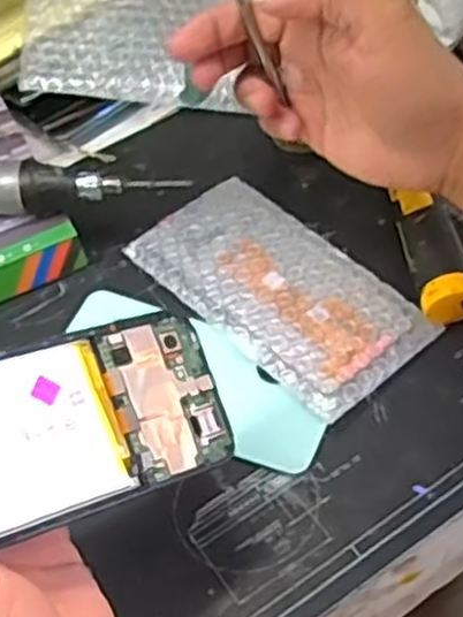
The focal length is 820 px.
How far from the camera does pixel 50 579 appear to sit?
0.318m

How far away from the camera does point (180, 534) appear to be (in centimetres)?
39.8

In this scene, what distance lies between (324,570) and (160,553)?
0.263 feet

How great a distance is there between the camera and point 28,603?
0.883 feet

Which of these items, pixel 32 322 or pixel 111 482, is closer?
pixel 111 482

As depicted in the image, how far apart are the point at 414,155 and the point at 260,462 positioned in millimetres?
172

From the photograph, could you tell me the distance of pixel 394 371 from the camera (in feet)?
1.440

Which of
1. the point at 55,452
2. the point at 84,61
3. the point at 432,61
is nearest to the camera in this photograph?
the point at 55,452

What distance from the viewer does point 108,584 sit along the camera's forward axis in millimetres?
386

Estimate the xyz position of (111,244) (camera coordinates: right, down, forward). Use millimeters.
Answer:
(-75, -39, 518)

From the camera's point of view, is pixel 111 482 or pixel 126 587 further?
pixel 126 587

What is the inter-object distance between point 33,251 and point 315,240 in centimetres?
16.5

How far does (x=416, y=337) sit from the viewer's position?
449mm

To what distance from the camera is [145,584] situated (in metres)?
0.385

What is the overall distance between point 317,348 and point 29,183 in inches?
7.35

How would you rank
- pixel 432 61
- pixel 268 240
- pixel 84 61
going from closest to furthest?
pixel 432 61
pixel 268 240
pixel 84 61

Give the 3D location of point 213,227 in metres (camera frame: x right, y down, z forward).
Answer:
(-0.011, -0.048, 0.505)

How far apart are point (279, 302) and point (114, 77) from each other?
0.201m

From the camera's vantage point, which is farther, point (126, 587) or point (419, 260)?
point (419, 260)

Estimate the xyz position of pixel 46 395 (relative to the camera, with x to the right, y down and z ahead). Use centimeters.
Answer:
(-7.3, 3.5, 32.2)

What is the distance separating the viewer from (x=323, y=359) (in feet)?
1.448

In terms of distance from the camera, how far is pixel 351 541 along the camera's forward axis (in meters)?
0.389

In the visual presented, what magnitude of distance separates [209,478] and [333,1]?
233 mm
